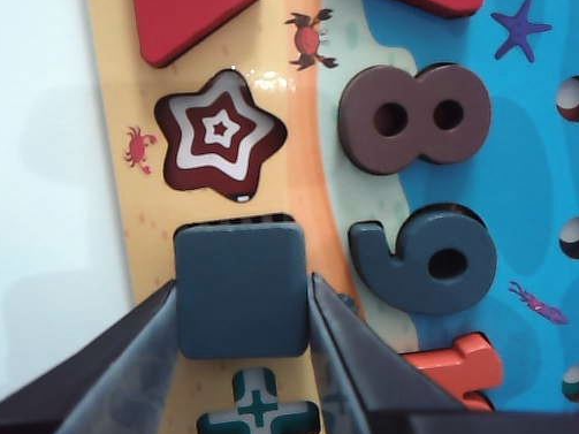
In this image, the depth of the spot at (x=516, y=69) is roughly 13.6 centimetres.
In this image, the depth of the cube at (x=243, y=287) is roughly 12.2 centimetres.
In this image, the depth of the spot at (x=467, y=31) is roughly 13.3 centimetres.
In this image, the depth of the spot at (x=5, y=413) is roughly 7.0 centimetres.
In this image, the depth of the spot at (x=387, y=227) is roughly 14.1 centimetres.
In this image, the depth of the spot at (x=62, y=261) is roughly 13.6 centimetres.
